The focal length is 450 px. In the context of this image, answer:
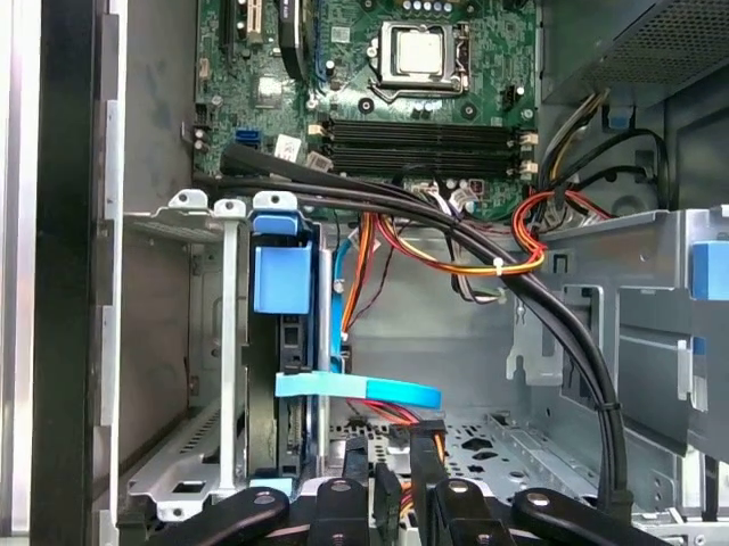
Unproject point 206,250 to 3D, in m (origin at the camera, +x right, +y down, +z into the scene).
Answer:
(-0.116, -0.020, 0.329)

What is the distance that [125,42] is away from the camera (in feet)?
0.552

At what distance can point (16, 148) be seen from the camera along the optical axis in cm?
32.5

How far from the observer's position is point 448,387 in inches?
13.49

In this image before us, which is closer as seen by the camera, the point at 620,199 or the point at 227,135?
the point at 227,135

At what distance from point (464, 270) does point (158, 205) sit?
0.177 metres

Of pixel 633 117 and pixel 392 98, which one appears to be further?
pixel 633 117

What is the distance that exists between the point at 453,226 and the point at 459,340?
0.114 metres

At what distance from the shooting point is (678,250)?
0.625 feet

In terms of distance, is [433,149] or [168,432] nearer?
[168,432]

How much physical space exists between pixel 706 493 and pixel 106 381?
0.802ft

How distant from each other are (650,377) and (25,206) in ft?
1.345

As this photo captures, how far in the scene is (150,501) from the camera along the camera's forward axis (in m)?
0.173

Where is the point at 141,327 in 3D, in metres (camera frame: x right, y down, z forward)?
(-0.121, 0.026, 0.243)

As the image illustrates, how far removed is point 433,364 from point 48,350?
250 mm

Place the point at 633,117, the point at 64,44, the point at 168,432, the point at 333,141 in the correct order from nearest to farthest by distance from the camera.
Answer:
the point at 64,44
the point at 168,432
the point at 333,141
the point at 633,117

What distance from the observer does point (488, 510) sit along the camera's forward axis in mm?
96

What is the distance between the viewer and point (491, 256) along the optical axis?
0.833 feet

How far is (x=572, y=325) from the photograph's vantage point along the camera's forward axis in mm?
227

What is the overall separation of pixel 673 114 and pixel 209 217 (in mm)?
348

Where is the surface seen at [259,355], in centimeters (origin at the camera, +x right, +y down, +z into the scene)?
(-4.3, 3.1, 18.3)

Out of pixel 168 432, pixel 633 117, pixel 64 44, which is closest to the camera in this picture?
pixel 64 44

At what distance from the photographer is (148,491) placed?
0.178 m
